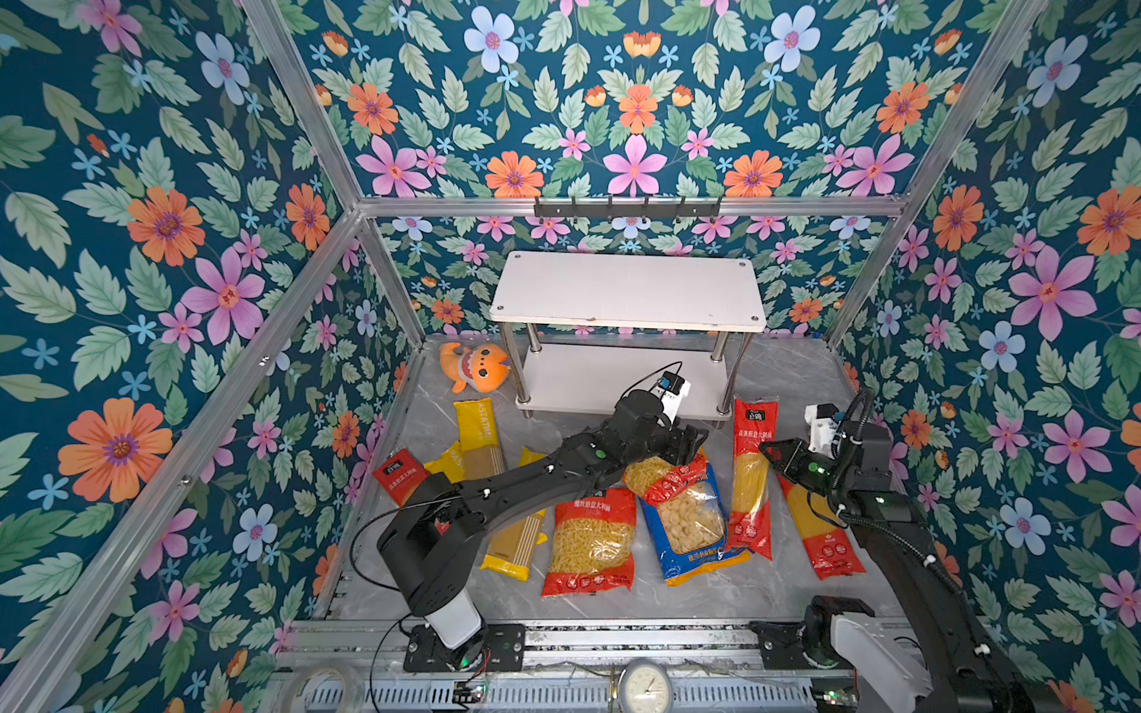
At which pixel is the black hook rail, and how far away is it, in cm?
(570, 210), 93.7 cm
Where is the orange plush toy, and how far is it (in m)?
(485, 367), 1.058 m
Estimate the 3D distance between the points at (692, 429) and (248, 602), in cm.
77.4
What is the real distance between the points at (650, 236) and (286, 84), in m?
0.739
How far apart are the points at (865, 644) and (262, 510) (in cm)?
94.3
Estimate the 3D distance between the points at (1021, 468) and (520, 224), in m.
1.057
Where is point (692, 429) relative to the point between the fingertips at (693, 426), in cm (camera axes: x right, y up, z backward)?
-2.0, 0.6, 8.8
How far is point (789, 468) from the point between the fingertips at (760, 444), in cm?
10.9
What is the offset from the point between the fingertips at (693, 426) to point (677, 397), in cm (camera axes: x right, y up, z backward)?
-4.4, 5.8, 8.6
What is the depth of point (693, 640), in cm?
77.3
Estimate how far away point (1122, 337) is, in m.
0.572
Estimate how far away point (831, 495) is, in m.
0.627
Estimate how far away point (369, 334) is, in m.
1.048
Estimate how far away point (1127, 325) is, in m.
0.566
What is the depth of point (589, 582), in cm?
79.1
